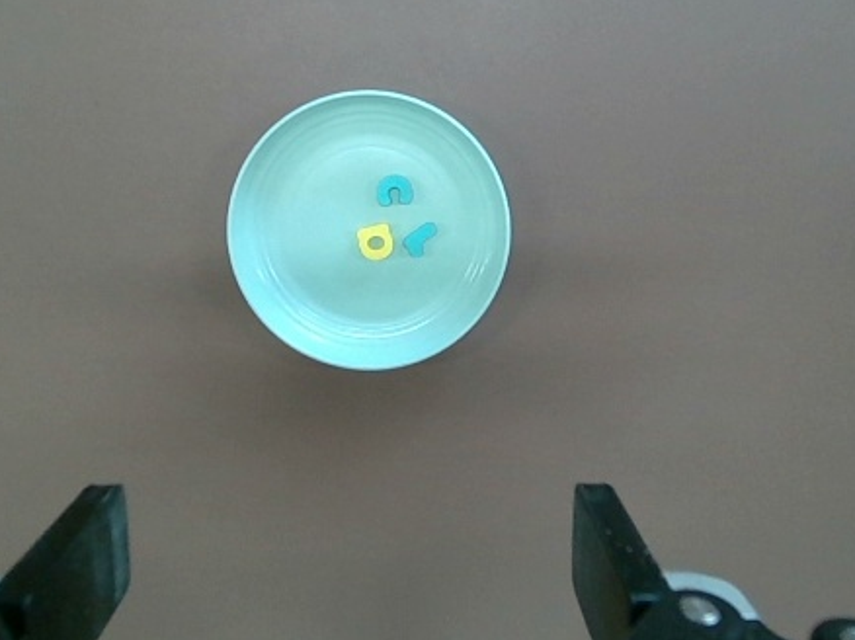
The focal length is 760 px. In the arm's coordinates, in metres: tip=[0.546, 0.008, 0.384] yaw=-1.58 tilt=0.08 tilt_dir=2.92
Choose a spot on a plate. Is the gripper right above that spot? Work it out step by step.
Plate: pixel (369, 217)
Where the gripper would land: (395, 210)
Gap right in the image ≈ -0.019 m
Gap up in the image ≈ -0.005 m
Image right, in the arm's axes = (cos(yaw), sin(yaw)) = (cos(-1.58), sin(-1.58)) = (-0.009, -1.000)
Image up, in the arm's axes = (-sin(yaw), cos(yaw)) = (1.000, -0.009)
Move = gap right × image right + gap up × image up = -0.019 × (-0.009, -1.000) + (-0.005) × (1.000, -0.009) = (-0.005, 0.019) m
New position = tip + move = (0.546, 0.008) + (-0.005, 0.019) = (0.541, 0.027) m
Length of the move = √((-0.005)² + 0.019²) = 0.01965 m
Lined up (within 0.02 m)? 0.01965 < 0.02, so yes
